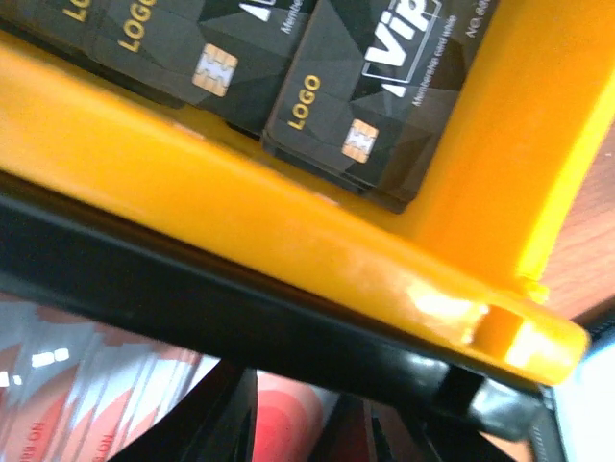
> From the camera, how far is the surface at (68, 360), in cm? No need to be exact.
Approximately 11 cm.
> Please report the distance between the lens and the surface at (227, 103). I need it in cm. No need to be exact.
10 cm.
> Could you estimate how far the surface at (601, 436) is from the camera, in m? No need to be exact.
About 0.18 m from the camera.
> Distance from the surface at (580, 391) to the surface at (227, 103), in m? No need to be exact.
Close to 0.20 m.
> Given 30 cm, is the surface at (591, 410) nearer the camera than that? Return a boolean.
True
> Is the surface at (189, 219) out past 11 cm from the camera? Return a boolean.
False
